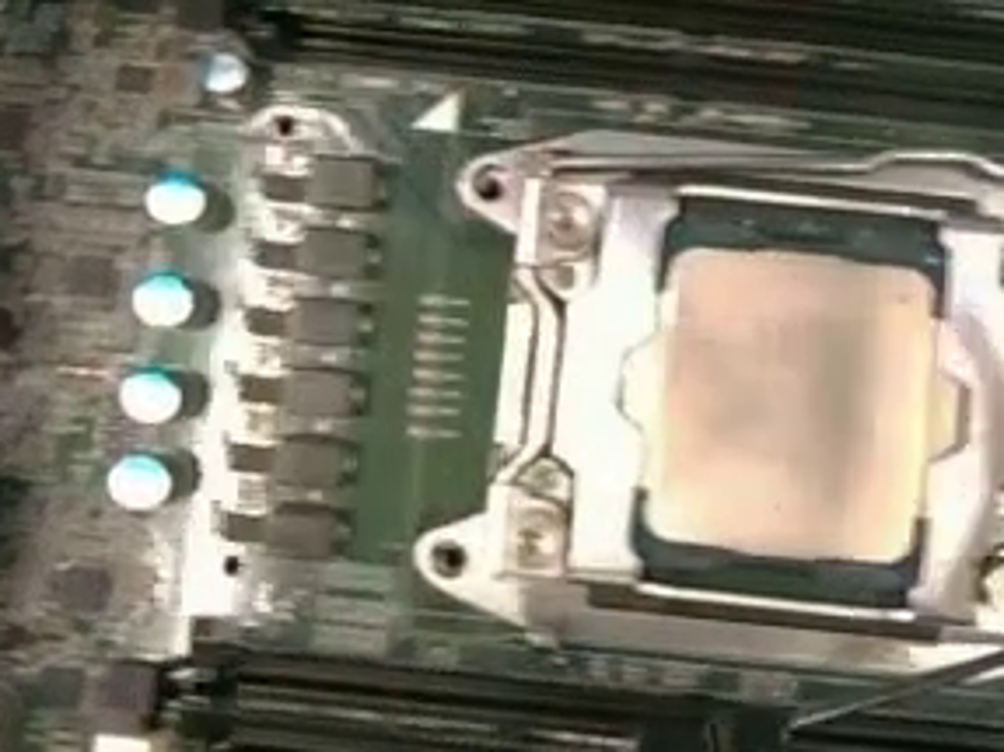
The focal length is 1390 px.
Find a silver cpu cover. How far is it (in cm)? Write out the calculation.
Location: (781, 393)
Edges: (752, 660), (806, 155)
Span in pixels = sqrt((806 - 752)^2 + (660 - 155)^2) = 508 px
True span: about 7.5 cm
Distance = focal length * true span / span in pixels = 1390 * 7.5 / 508 = 20.5 cm
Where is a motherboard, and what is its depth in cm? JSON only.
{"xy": [526, 264], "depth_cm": 20.4}
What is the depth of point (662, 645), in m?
0.203
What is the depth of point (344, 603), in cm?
20.4
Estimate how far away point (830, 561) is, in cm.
19.9
